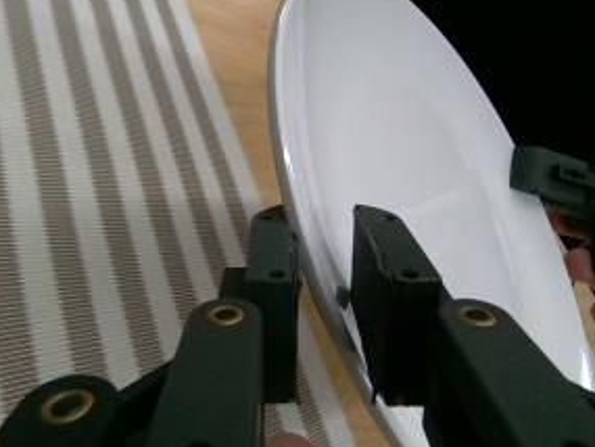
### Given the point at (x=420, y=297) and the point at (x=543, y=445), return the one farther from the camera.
The point at (x=420, y=297).

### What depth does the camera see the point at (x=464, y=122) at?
0.245 m.

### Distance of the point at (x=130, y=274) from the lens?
0.185 m.

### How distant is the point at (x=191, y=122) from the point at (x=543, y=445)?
0.237 m.

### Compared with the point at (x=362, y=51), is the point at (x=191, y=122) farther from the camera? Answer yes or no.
Yes.

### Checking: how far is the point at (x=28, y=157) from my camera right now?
0.180 m.

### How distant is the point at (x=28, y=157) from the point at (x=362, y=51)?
0.148 m.

